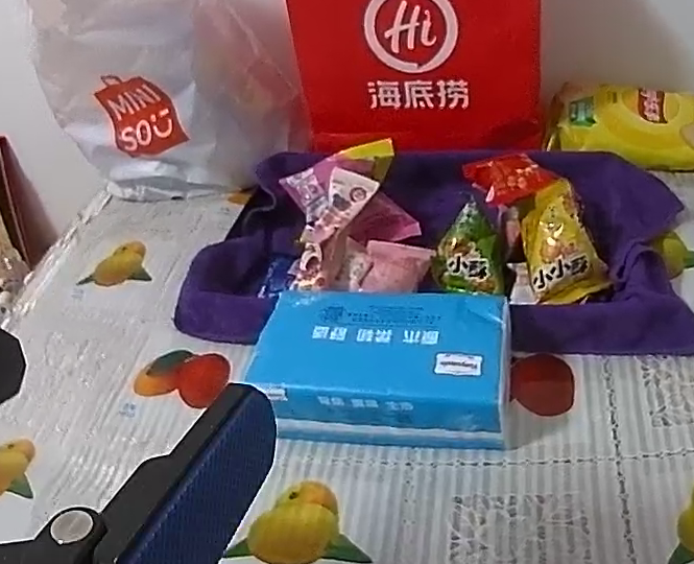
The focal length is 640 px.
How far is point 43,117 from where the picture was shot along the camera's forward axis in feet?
2.808

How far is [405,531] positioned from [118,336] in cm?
30.1

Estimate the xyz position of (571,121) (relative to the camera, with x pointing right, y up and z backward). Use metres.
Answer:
(0.207, 0.151, -0.562)

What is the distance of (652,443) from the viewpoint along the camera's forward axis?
34.6cm

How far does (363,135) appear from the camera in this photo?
60.8cm

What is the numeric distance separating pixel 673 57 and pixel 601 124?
0.143m

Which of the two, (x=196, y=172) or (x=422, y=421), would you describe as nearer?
(x=422, y=421)

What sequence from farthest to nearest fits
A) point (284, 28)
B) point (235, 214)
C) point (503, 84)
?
point (284, 28)
point (235, 214)
point (503, 84)

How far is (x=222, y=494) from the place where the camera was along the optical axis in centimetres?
10.2

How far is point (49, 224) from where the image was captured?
98.5 centimetres

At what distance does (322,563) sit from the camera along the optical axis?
13.35 inches

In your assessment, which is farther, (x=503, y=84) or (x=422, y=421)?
(x=503, y=84)

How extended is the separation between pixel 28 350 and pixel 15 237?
0.504 m

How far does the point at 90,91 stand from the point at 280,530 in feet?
1.524

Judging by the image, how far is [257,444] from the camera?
115 millimetres

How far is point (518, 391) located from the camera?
0.403m

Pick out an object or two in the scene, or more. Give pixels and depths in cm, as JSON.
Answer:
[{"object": "red paper bag", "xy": [411, 18], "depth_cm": 51.6}, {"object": "blue tissue pack", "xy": [384, 367], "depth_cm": 36.6}, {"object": "white plastic bag", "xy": [128, 61], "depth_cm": 54.8}, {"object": "yellow chip bag", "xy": [633, 121], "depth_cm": 54.9}, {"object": "purple cloth tray", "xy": [225, 301], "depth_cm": 47.5}]

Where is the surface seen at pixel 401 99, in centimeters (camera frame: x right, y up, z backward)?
(4.6, 16.5, -57.1)
